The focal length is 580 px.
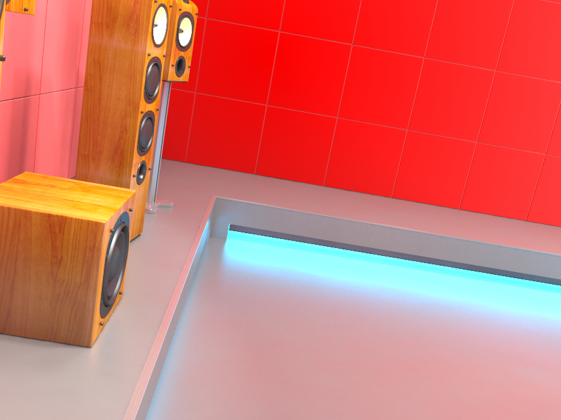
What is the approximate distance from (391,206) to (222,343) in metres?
2.04

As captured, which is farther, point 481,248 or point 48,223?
point 481,248

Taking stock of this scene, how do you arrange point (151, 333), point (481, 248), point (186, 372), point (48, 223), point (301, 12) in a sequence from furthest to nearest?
point (301, 12), point (481, 248), point (186, 372), point (151, 333), point (48, 223)

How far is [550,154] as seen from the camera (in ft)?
13.5

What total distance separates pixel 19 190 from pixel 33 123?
1.00 metres

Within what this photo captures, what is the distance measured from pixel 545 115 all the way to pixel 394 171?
1105mm

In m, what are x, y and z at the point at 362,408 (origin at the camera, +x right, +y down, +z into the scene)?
(0.28, 0.67, 1.97)

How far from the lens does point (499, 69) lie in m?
3.96

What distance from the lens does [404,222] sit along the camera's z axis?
3554mm

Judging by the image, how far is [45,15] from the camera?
2.39 meters

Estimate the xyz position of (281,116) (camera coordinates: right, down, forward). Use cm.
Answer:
(1, -65, 402)

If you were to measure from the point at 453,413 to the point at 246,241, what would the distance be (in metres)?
1.68

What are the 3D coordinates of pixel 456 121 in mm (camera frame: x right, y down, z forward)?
(1225, -619, 4051)

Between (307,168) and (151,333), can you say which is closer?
(151,333)

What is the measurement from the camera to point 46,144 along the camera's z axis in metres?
2.67

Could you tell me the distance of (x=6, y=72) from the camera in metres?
2.12

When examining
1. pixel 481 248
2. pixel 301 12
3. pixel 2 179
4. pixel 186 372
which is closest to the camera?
pixel 186 372

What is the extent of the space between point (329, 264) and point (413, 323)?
71 centimetres

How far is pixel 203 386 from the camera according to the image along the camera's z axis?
6.31 ft

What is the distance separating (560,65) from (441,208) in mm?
1248

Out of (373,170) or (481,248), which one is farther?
(373,170)

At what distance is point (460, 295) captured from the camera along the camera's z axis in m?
3.22

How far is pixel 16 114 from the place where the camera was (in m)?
2.28
